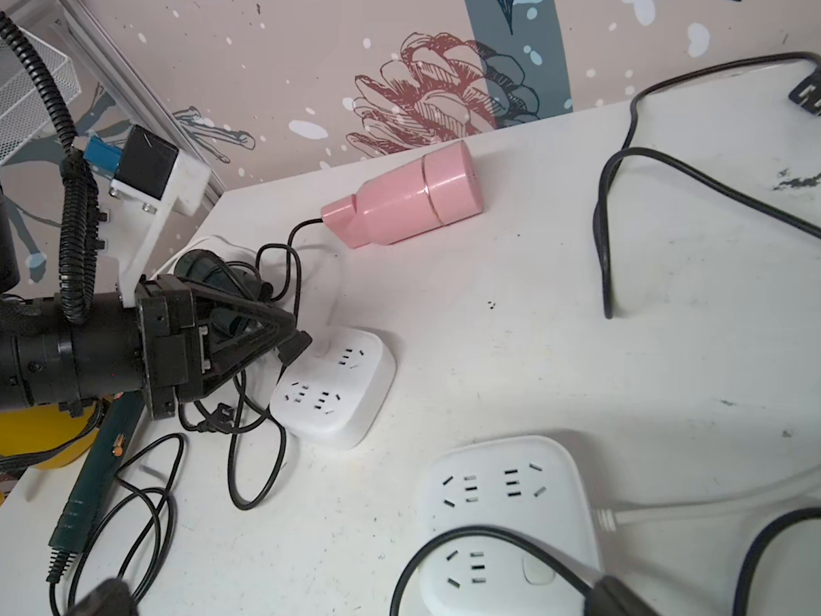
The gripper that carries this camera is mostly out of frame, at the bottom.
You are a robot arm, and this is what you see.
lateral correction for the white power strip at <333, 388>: Left
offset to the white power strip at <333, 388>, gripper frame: Left 2.4 cm, down 11.7 cm, forward 26.3 cm
